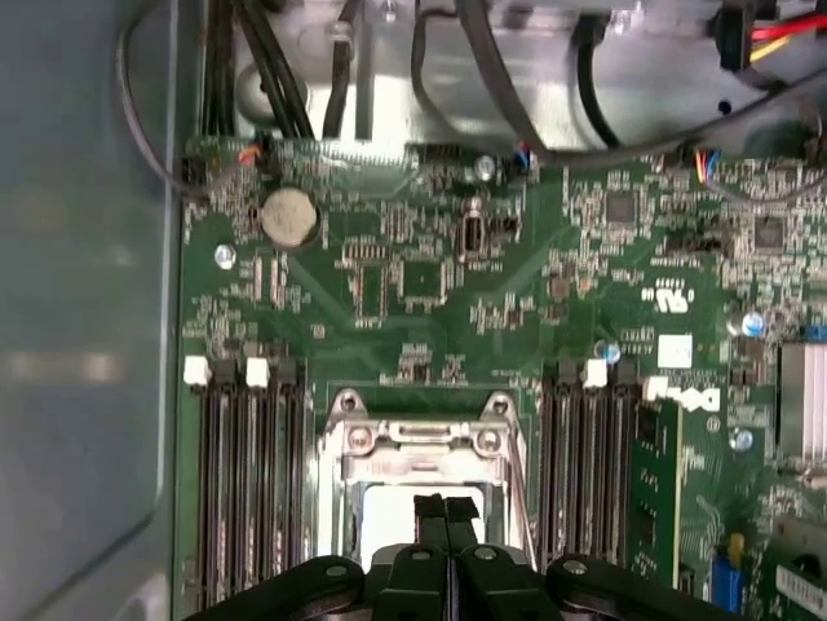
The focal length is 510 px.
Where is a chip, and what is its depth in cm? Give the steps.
Location: (768, 236)
Edges: (769, 217), (769, 250)
Size in pixels = 250 - 217 = 33 px
True size ≈ 1.2 cm
Distance = focal length * true size / size in pixels = 510 * 1.2 / 33 = 18.5 cm
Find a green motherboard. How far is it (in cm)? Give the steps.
Location: (377, 283)
Edges: (182, 378), (805, 382)
Size in pixels = sqrt((805 - 182)^2 + (382 - 378)^2) = 623 px
True size ≈ 21.9 cm
Distance = focal length * true size / size in pixels = 510 * 21.9 / 623 = 17.9 cm
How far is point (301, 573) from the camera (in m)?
0.102
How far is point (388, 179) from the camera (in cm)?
18.9
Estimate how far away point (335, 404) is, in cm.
18.7
